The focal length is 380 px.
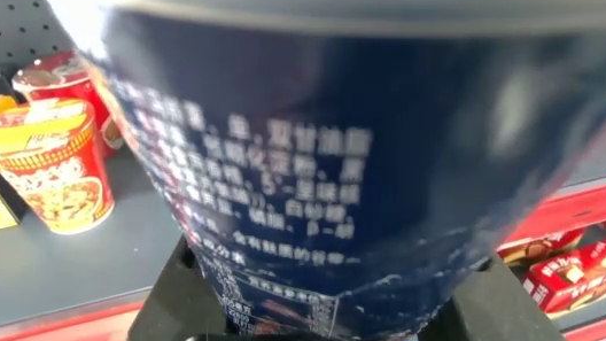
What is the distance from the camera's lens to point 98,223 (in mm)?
357

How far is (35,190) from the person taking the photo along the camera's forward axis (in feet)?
0.999

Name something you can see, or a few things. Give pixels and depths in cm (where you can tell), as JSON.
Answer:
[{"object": "dark blue can", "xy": [359, 161]}, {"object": "red-and-yellow noodle cup", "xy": [44, 165]}, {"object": "grey shelf", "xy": [38, 274], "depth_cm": 31.0}]

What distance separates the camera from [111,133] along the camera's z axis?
1.445ft

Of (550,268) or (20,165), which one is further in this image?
(550,268)

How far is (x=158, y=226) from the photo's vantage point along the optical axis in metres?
0.354

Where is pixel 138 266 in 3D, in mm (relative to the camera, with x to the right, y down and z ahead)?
(-143, 84, 318)

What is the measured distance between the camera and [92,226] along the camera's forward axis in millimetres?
353

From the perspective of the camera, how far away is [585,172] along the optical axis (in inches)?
16.78

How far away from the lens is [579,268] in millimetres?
688

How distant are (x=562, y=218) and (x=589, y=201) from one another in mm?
36

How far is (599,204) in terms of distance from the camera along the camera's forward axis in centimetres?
41.0

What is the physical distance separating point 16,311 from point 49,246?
0.219 ft

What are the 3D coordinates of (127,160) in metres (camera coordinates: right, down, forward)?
(-0.208, -0.012, 0.437)

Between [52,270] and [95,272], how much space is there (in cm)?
3.9

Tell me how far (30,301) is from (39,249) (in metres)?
0.056

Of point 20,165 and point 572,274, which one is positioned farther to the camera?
point 572,274
